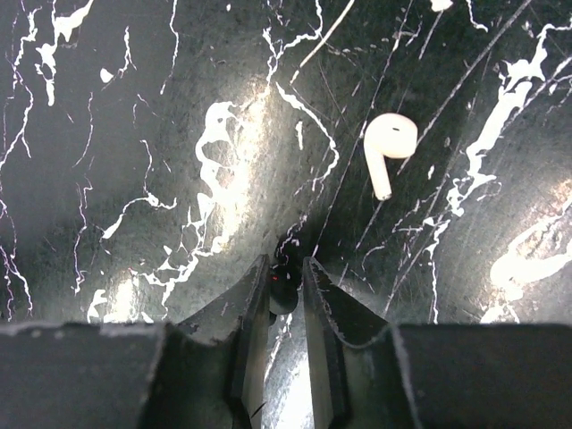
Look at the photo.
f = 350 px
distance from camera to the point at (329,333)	0.071 m
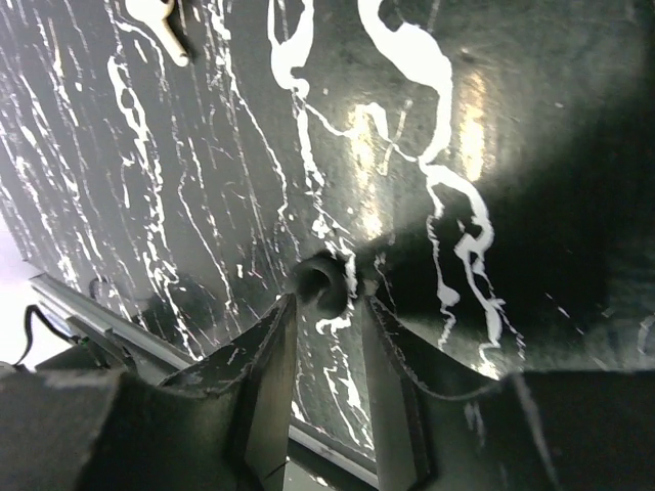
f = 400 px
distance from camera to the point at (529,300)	0.110 m
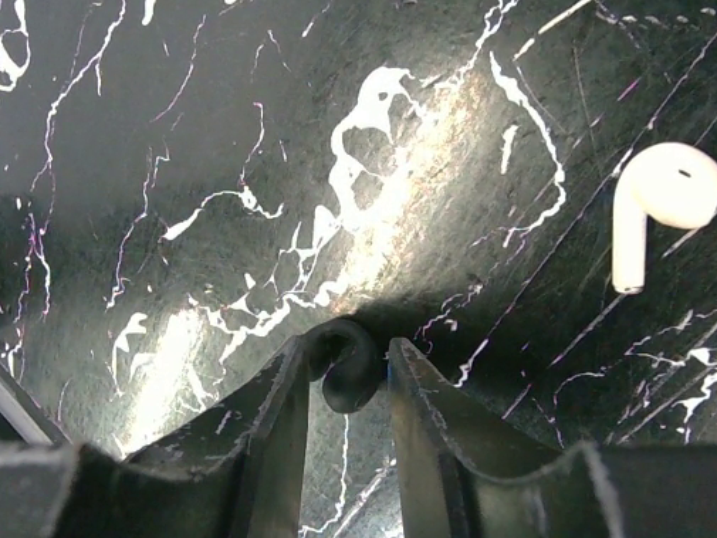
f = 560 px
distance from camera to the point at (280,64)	0.154 m
